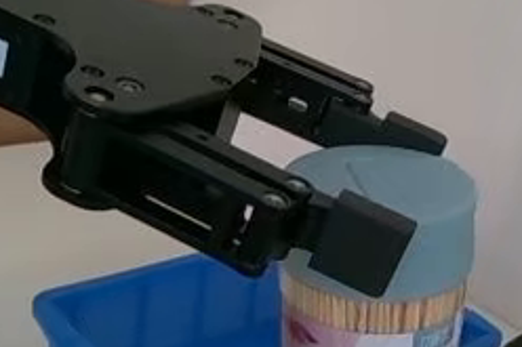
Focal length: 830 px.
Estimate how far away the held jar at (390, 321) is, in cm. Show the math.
Physical size ≈ 4.3 cm
Opposite edges: (283, 312), (459, 327)
Apparent size = √((459 - 283)² + (327 - 312)²) = 177 px
Distance = focal length · physical size / apparent size = 830 · 4.3 / 177 = 20.2 cm
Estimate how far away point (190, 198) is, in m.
0.175
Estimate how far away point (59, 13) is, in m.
0.195
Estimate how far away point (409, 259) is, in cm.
18.7
